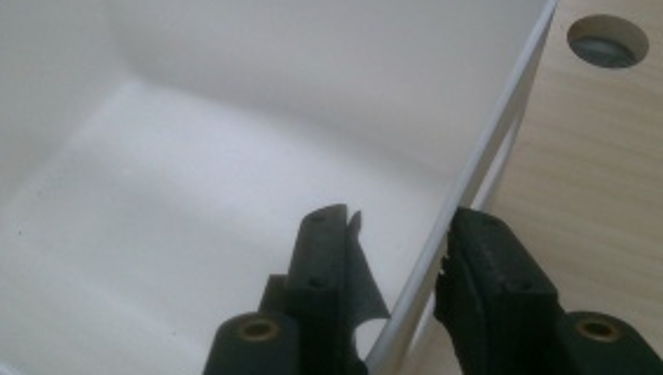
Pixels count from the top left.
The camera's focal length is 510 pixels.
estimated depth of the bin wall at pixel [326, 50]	25.6 cm.
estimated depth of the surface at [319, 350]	7.3 cm.
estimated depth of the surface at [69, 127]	29.7 cm.
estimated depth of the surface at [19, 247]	26.6 cm.
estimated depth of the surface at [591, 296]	23.1 cm.
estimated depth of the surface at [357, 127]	27.4 cm.
